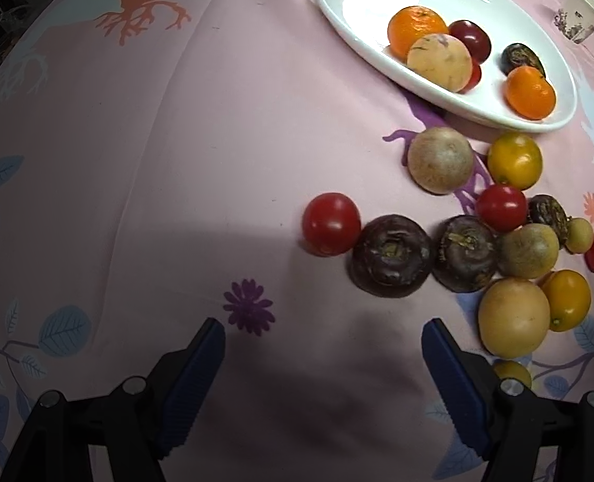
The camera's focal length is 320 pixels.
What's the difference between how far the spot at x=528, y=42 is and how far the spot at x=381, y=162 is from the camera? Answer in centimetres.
~4 centimeters

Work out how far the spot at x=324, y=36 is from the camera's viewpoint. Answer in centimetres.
~21 centimeters

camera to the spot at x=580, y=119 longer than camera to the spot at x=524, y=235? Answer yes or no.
yes

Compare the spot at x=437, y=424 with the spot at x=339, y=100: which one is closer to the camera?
the spot at x=437, y=424

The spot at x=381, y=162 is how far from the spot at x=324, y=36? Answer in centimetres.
~11 centimeters

